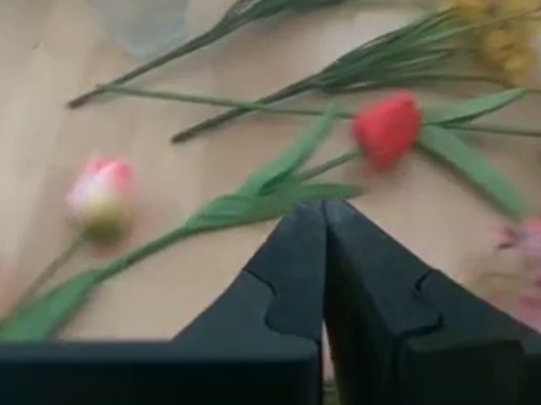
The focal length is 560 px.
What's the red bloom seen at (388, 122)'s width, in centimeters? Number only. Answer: 4.1
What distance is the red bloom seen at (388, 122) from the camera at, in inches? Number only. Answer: 12.8
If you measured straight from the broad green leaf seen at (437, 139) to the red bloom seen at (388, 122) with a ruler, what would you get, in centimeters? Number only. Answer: 4.6
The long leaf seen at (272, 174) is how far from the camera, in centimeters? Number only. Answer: 32.2
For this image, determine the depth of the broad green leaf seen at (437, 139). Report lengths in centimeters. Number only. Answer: 35.1
